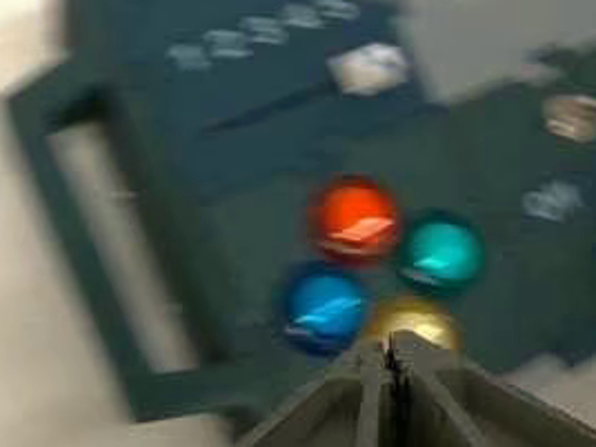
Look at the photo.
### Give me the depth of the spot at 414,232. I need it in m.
About 0.344 m

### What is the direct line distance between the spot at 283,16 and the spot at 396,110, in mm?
About 54 mm

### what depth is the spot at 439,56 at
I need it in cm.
About 36.4 cm

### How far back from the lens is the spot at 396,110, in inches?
About 14.0 in

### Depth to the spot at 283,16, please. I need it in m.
About 0.352 m

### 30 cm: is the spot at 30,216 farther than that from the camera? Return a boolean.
True

